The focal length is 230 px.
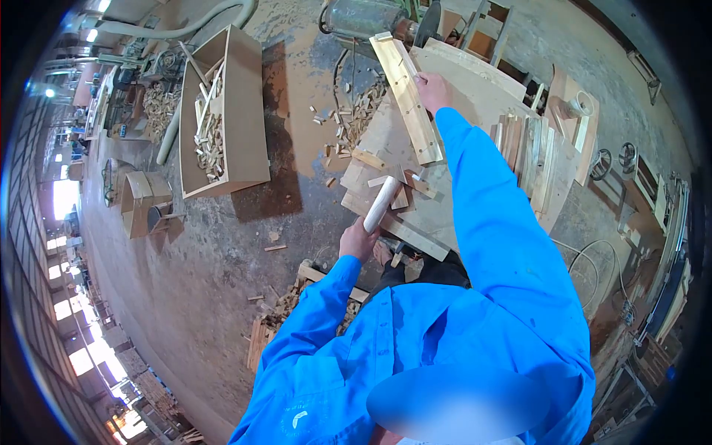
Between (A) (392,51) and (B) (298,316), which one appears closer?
(B) (298,316)

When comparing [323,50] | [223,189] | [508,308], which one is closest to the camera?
[508,308]

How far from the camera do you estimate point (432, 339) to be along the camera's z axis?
0.804 feet

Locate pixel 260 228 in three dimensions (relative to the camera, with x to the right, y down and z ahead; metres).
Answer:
(-0.775, 0.030, 1.710)

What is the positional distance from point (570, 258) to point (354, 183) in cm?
174.5

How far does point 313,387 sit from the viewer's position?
0.760 feet

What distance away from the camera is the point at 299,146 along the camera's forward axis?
1552 mm

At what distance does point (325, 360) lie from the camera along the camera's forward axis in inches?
9.74

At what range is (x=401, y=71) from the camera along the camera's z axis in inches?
20.41

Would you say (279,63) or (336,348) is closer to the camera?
(336,348)

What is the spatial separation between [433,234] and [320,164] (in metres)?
1.103

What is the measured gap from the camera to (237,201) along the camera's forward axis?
1.735 metres

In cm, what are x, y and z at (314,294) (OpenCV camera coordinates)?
(-9.4, 15.5, 48.3)

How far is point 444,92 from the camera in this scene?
444 millimetres

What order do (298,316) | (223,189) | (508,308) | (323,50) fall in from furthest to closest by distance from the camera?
(223,189)
(323,50)
(298,316)
(508,308)

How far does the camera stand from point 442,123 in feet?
1.402

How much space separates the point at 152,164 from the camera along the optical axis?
2167mm

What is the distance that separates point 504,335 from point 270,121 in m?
1.867

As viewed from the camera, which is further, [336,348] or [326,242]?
[326,242]

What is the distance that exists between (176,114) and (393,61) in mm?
2545

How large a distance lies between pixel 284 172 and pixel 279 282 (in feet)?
2.850

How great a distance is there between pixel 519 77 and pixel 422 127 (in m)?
0.797

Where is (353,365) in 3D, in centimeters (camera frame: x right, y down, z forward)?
(-0.6, 18.2, 25.5)
